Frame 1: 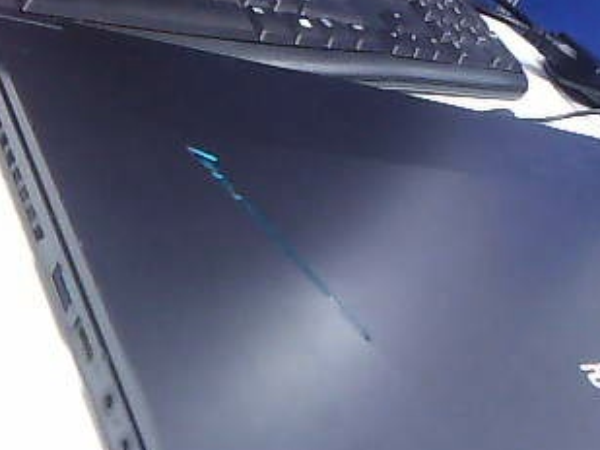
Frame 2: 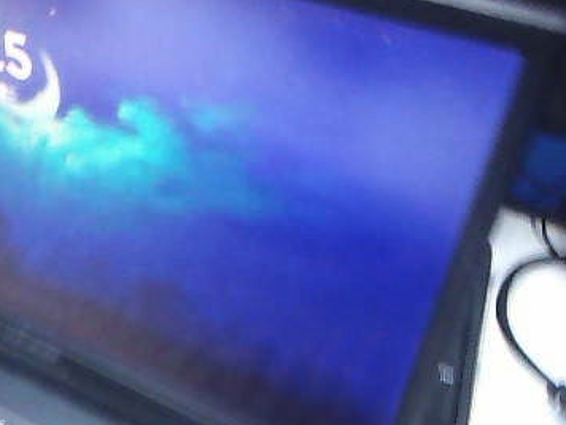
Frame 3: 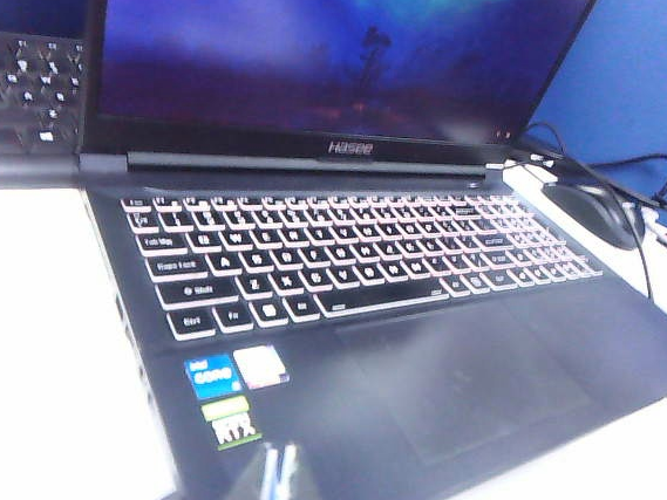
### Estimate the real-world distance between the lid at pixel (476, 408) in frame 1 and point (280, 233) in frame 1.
80 millimeters

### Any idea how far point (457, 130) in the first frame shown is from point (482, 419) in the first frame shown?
187 millimeters

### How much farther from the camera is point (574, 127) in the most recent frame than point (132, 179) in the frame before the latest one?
542 millimeters

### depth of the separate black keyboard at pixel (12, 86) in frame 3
331 millimeters

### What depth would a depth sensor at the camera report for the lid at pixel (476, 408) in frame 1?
256 millimeters

